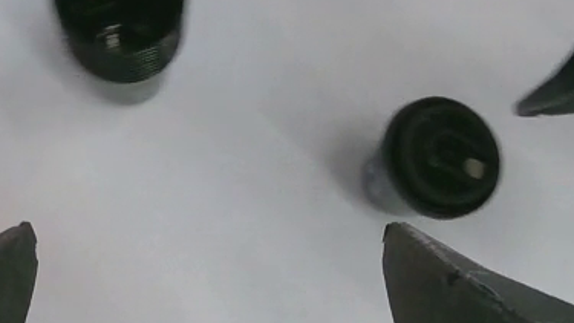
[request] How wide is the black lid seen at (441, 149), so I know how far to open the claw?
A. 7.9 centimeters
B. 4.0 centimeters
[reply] A
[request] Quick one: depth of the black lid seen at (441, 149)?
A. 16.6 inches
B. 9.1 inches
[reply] A
